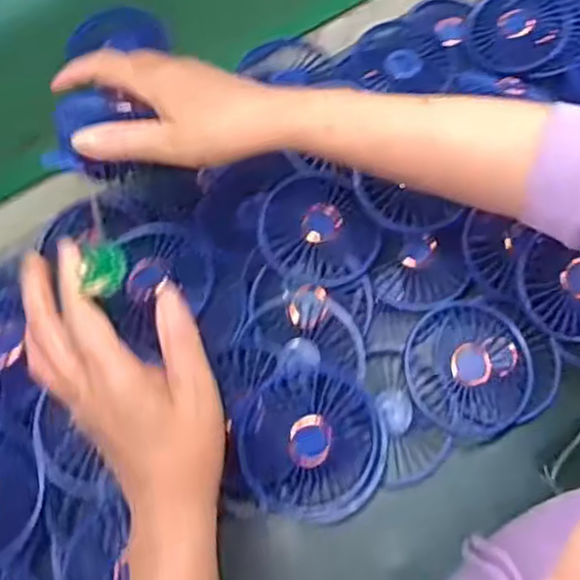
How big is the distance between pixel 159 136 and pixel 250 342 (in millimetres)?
168

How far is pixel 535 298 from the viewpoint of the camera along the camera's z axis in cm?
50.0

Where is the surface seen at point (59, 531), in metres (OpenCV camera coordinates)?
(-0.139, 0.140, 0.493)

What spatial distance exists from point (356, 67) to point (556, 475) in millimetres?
340

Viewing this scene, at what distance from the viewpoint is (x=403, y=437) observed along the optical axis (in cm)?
51.7

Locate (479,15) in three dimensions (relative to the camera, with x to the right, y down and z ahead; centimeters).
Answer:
(16.7, -24.0, 56.7)

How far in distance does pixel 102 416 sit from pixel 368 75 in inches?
13.21

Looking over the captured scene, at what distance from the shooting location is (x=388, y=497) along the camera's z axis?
51.8 centimetres

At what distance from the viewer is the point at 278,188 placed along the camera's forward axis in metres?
0.516

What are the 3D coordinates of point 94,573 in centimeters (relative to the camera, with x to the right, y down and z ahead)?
(-11.5, 16.3, 48.8)

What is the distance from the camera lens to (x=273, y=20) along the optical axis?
0.712 m

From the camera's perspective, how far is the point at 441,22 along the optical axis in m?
0.577

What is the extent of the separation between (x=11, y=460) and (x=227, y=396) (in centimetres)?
13.5

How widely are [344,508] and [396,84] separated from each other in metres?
0.319

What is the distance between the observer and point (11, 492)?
482mm

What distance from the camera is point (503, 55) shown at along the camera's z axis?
1.812 ft

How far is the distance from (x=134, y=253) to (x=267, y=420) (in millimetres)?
148

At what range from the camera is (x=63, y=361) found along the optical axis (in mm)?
414
